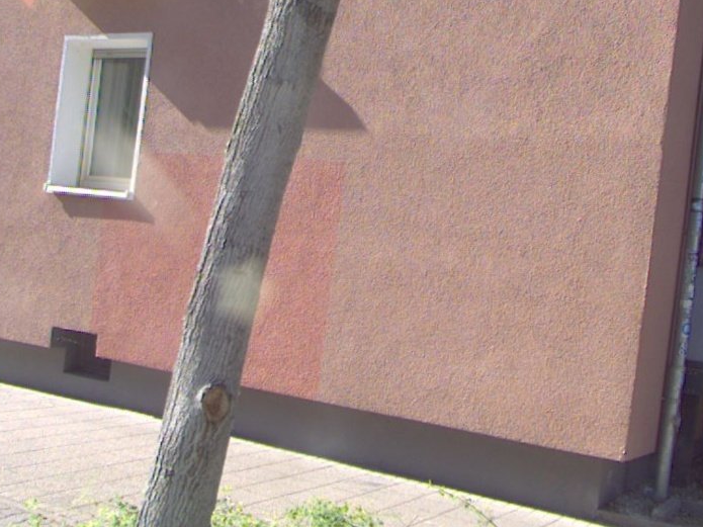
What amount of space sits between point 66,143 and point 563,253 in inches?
198

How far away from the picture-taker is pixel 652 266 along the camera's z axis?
6.55 m

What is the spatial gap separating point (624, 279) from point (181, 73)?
4.21 m

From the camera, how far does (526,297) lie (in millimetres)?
6902

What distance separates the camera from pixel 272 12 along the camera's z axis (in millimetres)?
2307

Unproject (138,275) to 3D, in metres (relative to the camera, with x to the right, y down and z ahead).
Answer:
(-1.86, 0.11, 8.74)

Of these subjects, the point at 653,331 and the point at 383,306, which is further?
the point at 383,306

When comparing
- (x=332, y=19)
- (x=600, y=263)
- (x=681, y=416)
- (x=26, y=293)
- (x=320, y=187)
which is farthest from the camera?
(x=26, y=293)

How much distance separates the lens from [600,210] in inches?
264

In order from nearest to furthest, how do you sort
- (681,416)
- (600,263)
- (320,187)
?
(600,263) → (681,416) → (320,187)

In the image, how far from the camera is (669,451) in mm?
7131

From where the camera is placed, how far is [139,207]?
28.8 ft

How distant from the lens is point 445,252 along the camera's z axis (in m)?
7.23

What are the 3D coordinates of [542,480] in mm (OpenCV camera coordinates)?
(1342, 1468, 6928)

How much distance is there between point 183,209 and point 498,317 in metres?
2.99

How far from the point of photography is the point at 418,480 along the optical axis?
24.2 feet

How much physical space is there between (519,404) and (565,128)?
1847 millimetres

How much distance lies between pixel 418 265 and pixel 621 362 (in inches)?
64.1

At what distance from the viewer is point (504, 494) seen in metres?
7.08

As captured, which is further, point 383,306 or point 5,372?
point 5,372

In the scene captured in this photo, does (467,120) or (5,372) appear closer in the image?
(467,120)

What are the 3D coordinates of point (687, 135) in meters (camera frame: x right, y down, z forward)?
(2.35, -0.86, 7.01)

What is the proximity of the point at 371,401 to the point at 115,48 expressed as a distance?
4206mm
